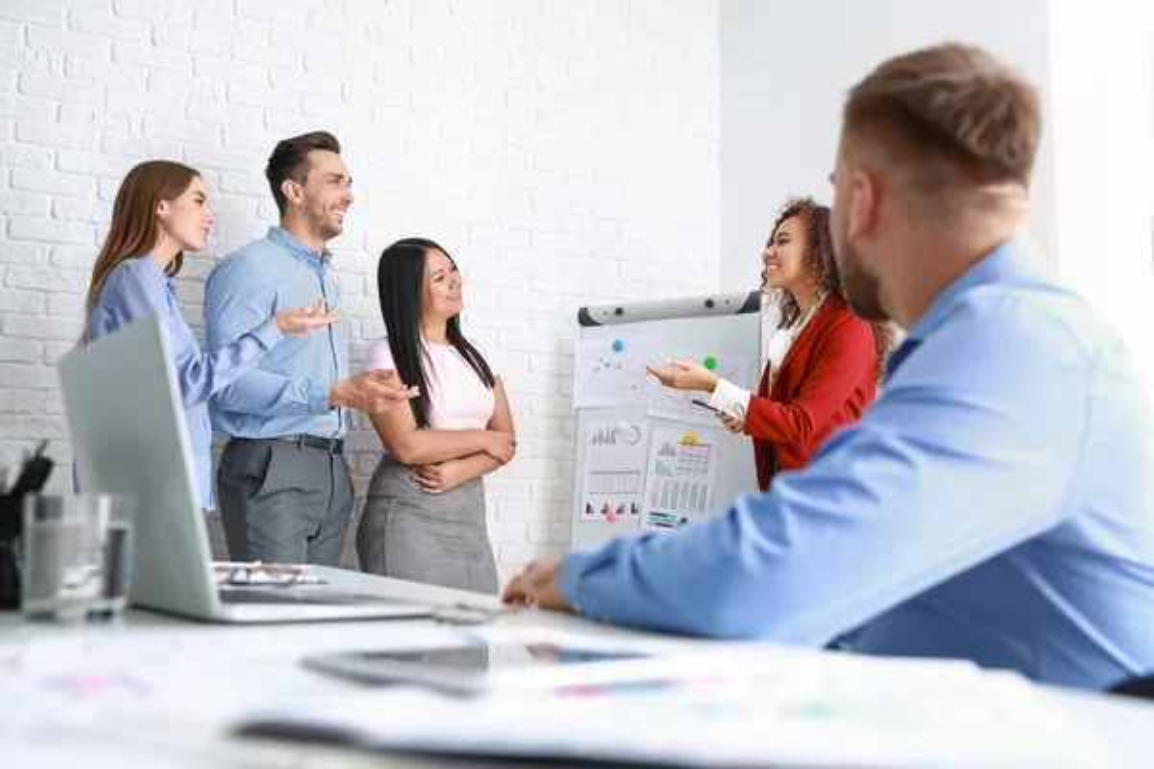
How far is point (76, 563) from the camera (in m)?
1.203
